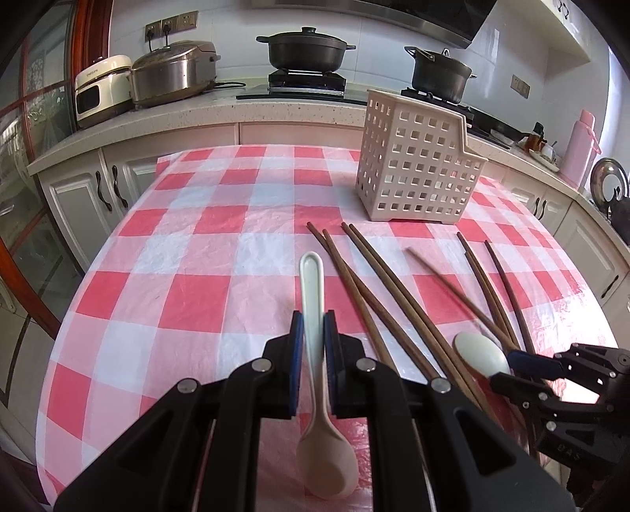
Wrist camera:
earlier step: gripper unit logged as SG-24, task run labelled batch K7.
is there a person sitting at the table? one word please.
no
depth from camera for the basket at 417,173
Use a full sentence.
The basket at 417,173 sits 239 mm from the camera.
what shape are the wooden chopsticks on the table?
they're long, thin and straight, like slim rods.
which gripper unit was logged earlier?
the gripper unit logged was SG-24.
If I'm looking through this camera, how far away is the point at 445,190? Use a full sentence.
The point at 445,190 is at a depth of 257 mm.
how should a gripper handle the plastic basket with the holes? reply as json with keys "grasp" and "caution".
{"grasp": "pinch the top rim of one wall", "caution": "use light force so the thin plastic doesn't bend"}
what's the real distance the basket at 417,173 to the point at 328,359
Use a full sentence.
distance from the basket at 417,173 to the point at 328,359 is roughly 229 mm
